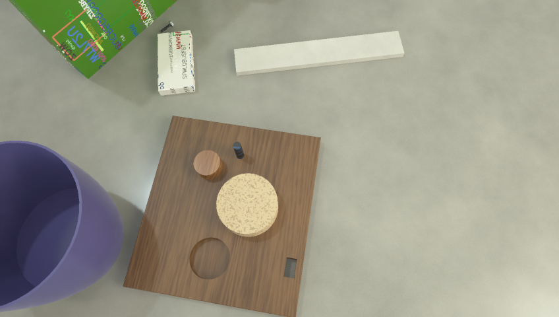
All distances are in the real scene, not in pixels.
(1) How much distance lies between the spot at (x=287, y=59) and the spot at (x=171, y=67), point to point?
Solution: 120 millimetres
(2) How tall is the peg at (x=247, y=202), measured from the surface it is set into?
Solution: 18 millimetres
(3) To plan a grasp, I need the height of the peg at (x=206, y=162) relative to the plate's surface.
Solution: 13 millimetres
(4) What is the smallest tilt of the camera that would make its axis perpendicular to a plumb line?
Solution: 70°
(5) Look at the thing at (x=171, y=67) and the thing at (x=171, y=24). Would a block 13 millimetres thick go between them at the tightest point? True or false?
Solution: false
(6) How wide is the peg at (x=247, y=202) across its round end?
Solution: 52 millimetres
